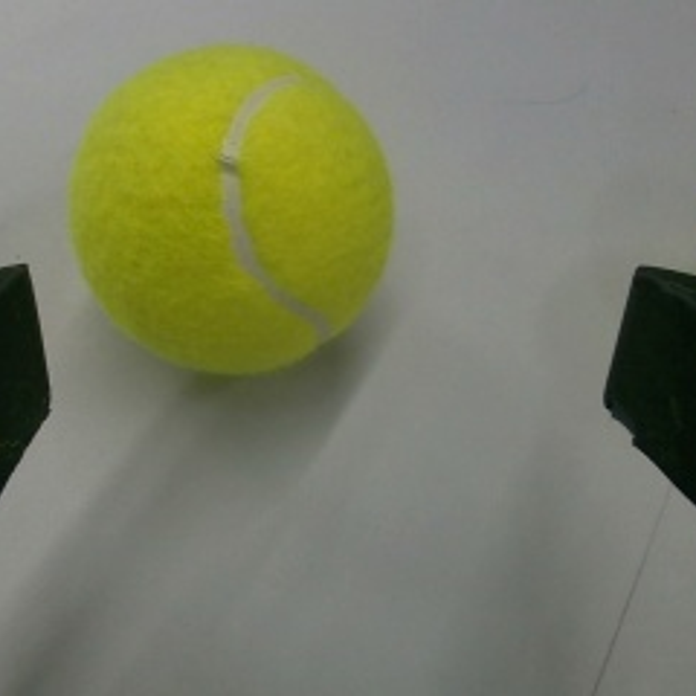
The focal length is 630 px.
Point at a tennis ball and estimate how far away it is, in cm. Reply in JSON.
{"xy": [233, 207], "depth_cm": 10.4}
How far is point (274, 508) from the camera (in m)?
0.14
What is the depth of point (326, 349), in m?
0.16
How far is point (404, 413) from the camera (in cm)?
15.4
